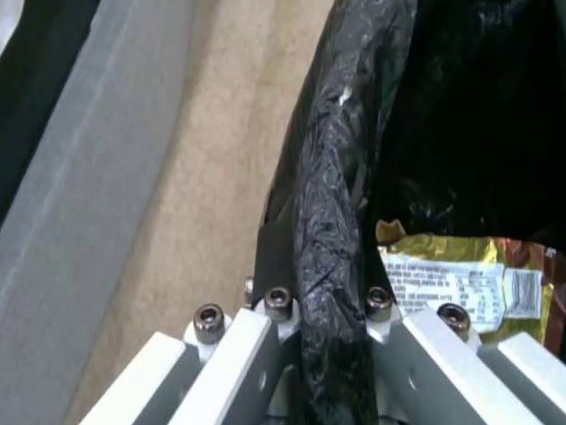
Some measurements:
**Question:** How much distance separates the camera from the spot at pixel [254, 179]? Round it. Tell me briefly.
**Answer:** 0.53 m or so.

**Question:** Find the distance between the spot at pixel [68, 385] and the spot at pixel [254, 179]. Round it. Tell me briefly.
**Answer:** Estimated: 0.32 m.

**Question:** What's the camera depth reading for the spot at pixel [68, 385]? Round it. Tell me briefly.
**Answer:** Approximately 0.44 m.

